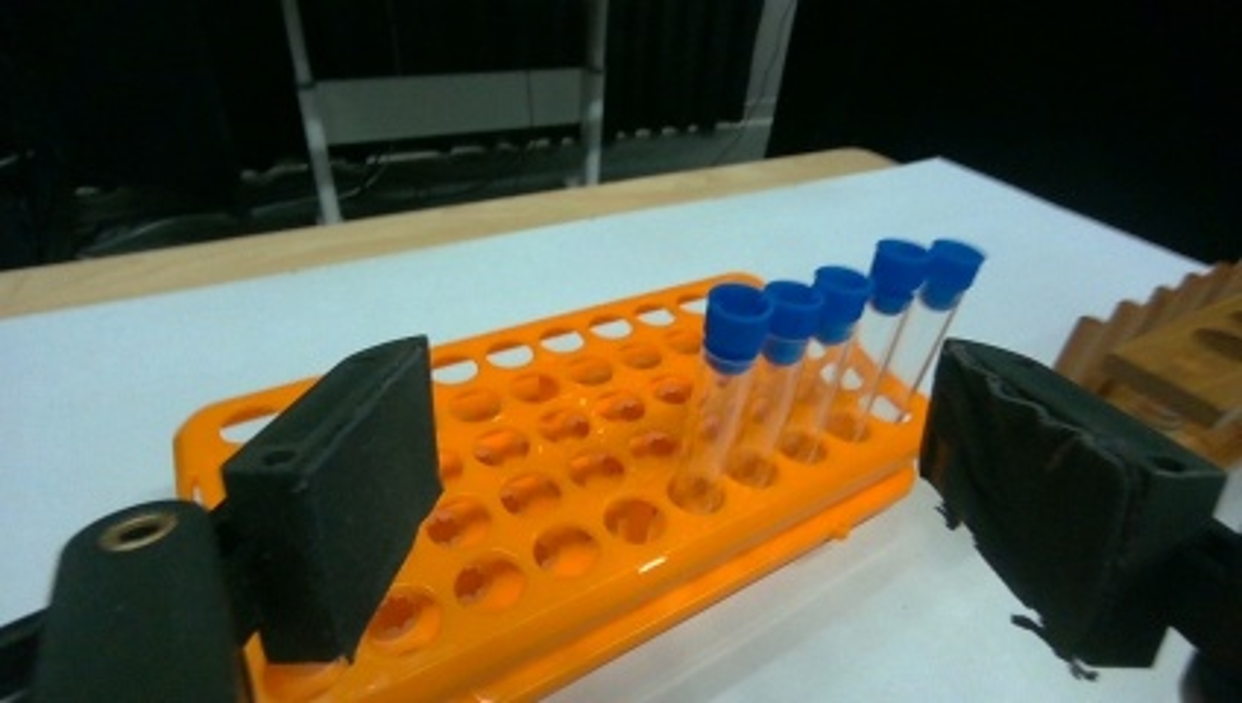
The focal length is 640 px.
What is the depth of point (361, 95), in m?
1.566
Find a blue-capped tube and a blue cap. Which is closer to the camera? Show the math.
Blue-capped tube: at (739, 306), depth: about 16.5 cm
Blue cap: at (842, 285), depth: about 18.6 cm
Comparison: 16.5 < 18.6
Closer to the camera: blue-capped tube
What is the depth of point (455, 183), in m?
2.030
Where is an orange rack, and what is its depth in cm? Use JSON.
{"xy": [563, 563], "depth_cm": 18.0}
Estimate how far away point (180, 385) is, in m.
0.285
